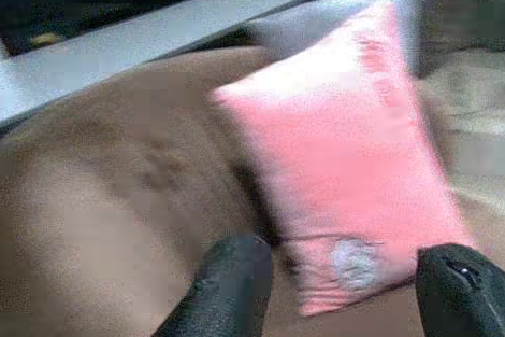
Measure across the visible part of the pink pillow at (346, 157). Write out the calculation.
Actual size ≈ 36.4 cm
Edge pixels: (304, 51), (396, 283)
Size in the image = √((396 − 304)² + (283 − 51)²) = 250 px
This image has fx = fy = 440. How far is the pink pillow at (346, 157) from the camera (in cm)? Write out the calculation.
Depth = focal length × actual size / size in the image = 440 × 36.4 / 250 = 64.1 cm
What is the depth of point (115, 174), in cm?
64.7
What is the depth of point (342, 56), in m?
0.61
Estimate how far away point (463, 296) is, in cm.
7.5
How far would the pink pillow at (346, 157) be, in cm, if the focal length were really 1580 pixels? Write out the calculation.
Depth = focal length × actual size / size in the image = 1580 × 36.4 / 250 = 230.0 cm
